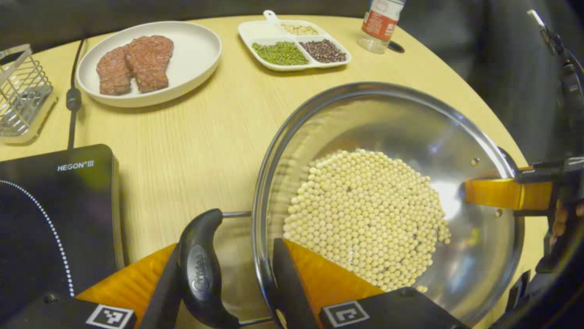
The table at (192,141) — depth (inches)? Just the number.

9.7

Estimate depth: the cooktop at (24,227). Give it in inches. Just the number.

4.0

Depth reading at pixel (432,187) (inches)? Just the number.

10.3

